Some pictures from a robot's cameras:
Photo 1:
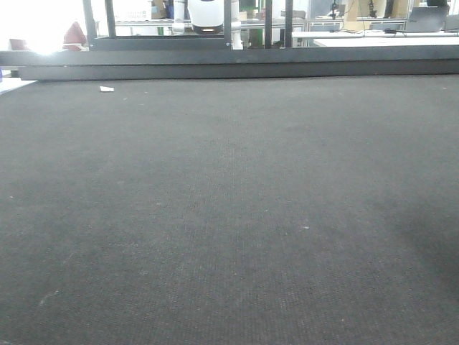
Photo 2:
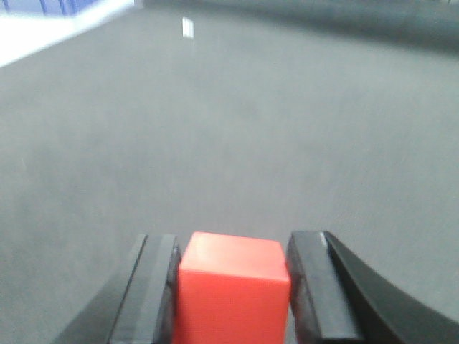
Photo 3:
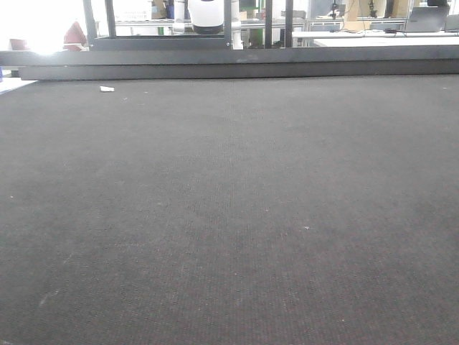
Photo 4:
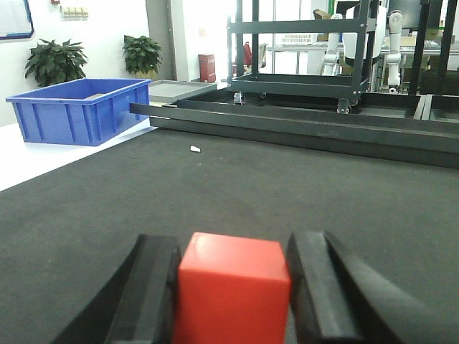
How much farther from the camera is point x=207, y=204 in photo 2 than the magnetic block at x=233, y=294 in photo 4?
0.337 meters
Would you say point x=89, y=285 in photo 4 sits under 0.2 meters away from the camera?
Nope
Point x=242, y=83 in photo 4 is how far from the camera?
Roughly 1.816 meters
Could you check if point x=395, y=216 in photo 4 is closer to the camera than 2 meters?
Yep
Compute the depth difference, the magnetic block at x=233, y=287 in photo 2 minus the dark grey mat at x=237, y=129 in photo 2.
Roughly -0.466 meters
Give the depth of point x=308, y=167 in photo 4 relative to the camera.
Roughly 0.901 meters
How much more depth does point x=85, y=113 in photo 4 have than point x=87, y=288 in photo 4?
Roughly 0.674 meters
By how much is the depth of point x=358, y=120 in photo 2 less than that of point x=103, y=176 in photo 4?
0.318 meters
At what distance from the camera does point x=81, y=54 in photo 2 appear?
Roughly 0.794 meters
